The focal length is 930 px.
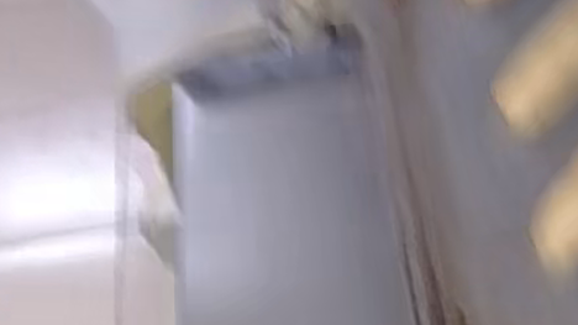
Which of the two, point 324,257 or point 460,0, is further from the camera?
point 324,257

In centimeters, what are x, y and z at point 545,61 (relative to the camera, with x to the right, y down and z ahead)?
(13.1, -5.2, 46.8)

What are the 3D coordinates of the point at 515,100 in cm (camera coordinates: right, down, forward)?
(11.5, -3.1, 46.5)

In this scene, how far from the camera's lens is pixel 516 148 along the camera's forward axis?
0.471 metres

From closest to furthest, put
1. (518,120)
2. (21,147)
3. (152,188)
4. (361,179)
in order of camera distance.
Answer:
(518,120) < (361,179) < (152,188) < (21,147)

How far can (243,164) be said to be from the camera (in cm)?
75.7

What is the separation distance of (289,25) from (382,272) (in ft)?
0.702

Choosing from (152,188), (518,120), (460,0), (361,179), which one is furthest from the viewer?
(152,188)

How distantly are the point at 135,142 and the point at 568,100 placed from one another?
1.381 meters

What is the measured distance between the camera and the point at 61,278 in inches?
70.40

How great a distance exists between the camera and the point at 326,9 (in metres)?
0.759

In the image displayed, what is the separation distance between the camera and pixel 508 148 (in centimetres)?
47.0

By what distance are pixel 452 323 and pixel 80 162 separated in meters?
1.598

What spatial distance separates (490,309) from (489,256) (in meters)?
0.028

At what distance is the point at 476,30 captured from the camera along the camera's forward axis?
51.6cm

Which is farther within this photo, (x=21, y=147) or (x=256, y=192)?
(x=21, y=147)

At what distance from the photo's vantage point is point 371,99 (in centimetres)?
68.7

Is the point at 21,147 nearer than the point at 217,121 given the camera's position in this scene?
No

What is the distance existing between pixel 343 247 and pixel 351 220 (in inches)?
0.93

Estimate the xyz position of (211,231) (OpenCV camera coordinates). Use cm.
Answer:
(-6.4, 5.8, 78.3)

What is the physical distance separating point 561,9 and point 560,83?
4.0 centimetres

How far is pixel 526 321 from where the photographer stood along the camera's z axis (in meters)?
0.407

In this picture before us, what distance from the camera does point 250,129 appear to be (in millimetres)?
741
